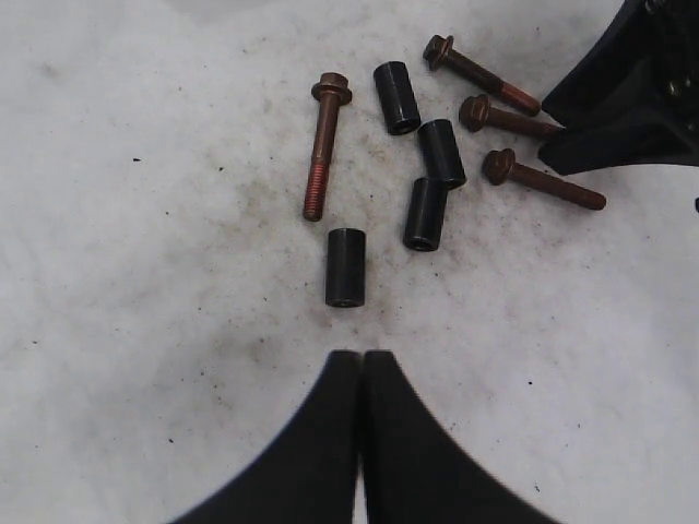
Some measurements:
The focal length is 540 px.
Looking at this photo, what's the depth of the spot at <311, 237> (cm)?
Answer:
About 25.3 cm
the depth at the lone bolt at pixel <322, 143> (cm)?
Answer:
About 25.8 cm
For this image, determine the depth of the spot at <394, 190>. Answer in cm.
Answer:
About 27.4 cm
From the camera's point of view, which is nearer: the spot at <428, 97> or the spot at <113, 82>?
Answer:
The spot at <113, 82>
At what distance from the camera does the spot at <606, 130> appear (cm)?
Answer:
About 24.3 cm
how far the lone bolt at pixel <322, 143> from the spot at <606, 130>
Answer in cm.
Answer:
About 12.9 cm
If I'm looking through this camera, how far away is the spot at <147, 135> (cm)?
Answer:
About 24.4 cm
